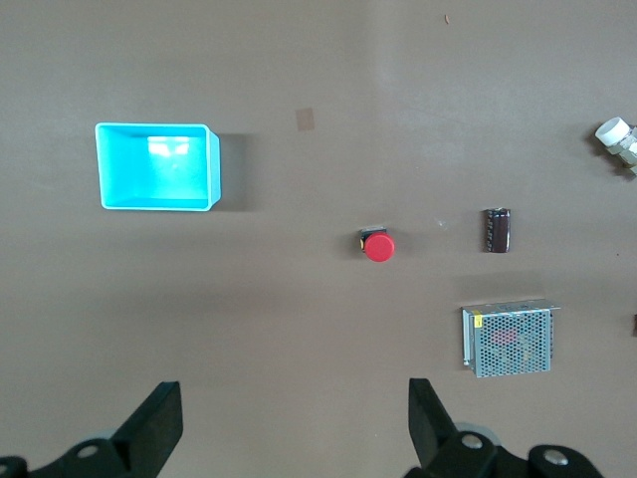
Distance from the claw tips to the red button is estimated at 35.1 centimetres.
